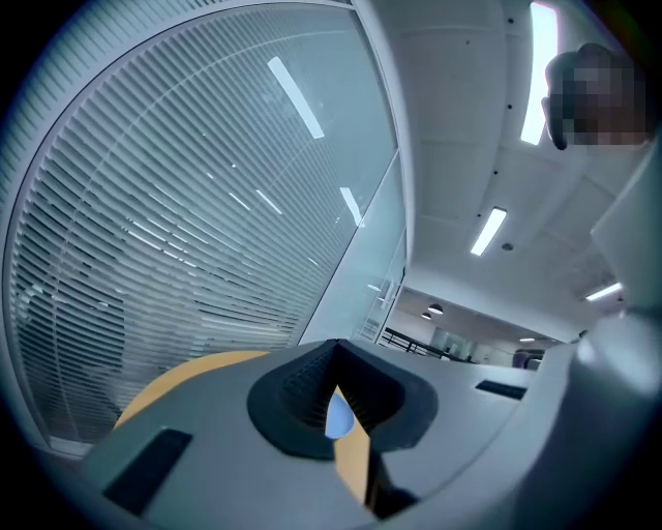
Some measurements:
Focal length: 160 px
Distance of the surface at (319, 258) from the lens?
736 mm

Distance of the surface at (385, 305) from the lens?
2559 mm

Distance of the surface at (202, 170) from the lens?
275 mm

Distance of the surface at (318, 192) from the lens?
600 mm

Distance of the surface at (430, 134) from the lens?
1605 mm

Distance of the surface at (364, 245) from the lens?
1081 mm

